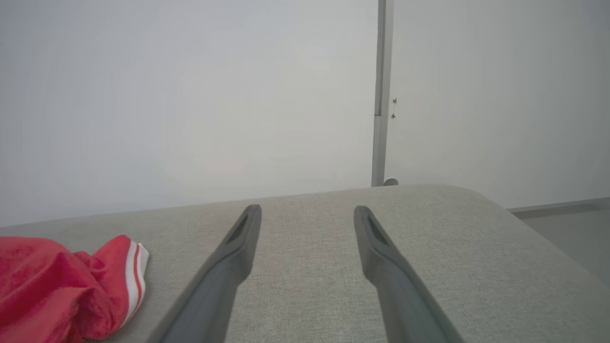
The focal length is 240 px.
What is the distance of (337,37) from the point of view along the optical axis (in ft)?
1.577

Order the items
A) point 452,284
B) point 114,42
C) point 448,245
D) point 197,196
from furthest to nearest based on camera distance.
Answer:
point 197,196
point 114,42
point 448,245
point 452,284

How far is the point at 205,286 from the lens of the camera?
70 mm

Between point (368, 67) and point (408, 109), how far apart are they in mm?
171

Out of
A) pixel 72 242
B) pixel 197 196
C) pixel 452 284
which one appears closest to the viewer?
pixel 452 284

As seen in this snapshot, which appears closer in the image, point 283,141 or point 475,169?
point 283,141

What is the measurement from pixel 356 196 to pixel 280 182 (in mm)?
243

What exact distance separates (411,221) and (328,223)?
11.3cm

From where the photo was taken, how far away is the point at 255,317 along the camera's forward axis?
0.211 m

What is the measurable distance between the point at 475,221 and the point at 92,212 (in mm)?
809

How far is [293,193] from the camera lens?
1.993 ft

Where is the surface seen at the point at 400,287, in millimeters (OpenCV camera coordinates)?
(27, 33, 67)

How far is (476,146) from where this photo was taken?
654 millimetres

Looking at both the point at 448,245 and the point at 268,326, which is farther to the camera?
the point at 448,245

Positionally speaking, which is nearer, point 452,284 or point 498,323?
point 498,323

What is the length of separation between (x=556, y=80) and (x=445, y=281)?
0.733 metres

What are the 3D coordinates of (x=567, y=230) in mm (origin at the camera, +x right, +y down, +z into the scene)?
(886, 201, 755)

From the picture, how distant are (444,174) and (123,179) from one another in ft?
2.774

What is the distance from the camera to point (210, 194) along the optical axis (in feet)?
1.926

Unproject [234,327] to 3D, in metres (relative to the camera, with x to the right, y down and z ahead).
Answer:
(-0.061, 0.138, 0.204)

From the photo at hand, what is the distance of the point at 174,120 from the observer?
51.1 centimetres

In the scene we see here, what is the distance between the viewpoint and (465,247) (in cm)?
27.1

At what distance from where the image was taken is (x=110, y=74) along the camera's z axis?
1.520 ft
